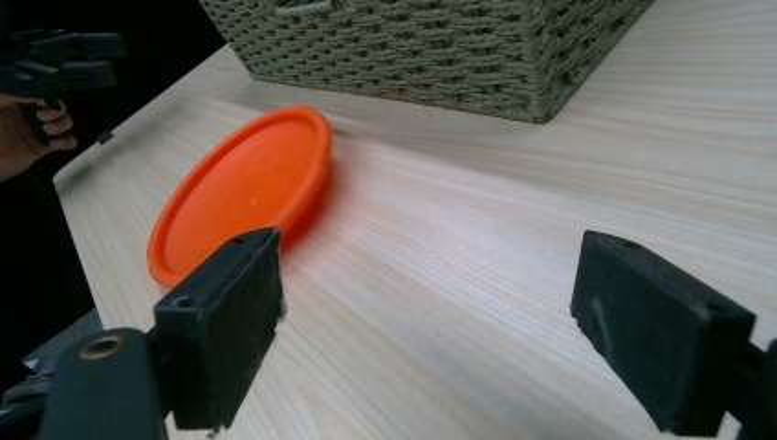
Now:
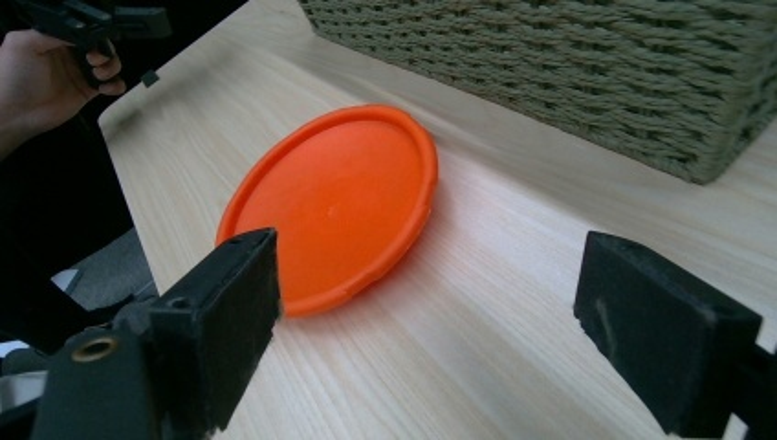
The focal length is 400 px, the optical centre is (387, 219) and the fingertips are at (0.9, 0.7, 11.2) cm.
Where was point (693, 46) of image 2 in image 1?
[492, 4]
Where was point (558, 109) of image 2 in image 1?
[432, 87]
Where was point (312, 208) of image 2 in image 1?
[237, 203]
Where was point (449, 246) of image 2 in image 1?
[349, 207]
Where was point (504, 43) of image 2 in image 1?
[381, 40]
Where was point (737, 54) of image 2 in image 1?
[515, 2]
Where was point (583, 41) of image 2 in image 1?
[429, 21]
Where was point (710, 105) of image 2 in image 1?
[517, 48]
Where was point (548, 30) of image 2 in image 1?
[406, 20]
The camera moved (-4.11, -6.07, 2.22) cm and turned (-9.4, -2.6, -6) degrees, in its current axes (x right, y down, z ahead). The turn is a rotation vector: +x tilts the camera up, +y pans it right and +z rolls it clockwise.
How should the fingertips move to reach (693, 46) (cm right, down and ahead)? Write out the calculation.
Match in image 1: (492, 4)
Lens distortion: small
With the camera's turn undone = (492, 4) rotated by (9.4, 2.6, 6) degrees = (553, -78)
Disparity in x = 553 − 693 = -140 px
Pixels from centre = 553 − 387 = 166 px
Depth = (focal length × move right − pixels from centre × move ahead) / disparity = (400 × (-4.11) − 166 × 2.22) / (-140) = (-1644 − 368.52) / (-140) = -2012.52 / (-140) = 14.4 cm
Right of the camera = (x − centre x) × depth / focal length = (693 − 387) × 14.4 / 400 = 11.0 cm
Down from the camera = (y − centre y) × depth / focal length = (46 − 219) × 14.4 / 400 = -6.2 cm
Offset = (right, down, depth) − fingertips = (11.0, -6.2, 14.4) − (0.9, 0.7, 11.2) = (10.1, -6.9, 3.2) cm
Would closing now pinch that exact spot? no
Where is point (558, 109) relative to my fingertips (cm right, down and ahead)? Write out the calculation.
Match in image 1: (432, 87)
Lens distortion: small
With the camera's turn undone = (432, 87) rotated by (9.4, 2.6, 6) degrees = (473, 15)
Disparity in y = 15 − 109 = -94 px
Pixels from centre = 15 − 219 = -204 px
Depth = (focal length × move down − pixels from centre × move ahead) / disparity = (400 × (-6.07) − (-204) × 2.22) / (-94) = (-2428 − (-452.88)) / (-94) = -1975.12 / (-94) = 21.0 cm
Right of the camera = (x − centre x) × depth / focal length = (558 − 387) × 21.0 / 400 = 9.0 cm
Down from the camera = (y − centre y) × depth / focal length = (109 − 219) × 21.0 / 400 = -5.8 cm
Offset = (right, down, depth) − fingertips = (9.0, -5.8, 21.0) − (0.9, 0.7, 11.2) = (8.1, -6.5, 9.8) cm
Would closing now pinch that exact spot? no
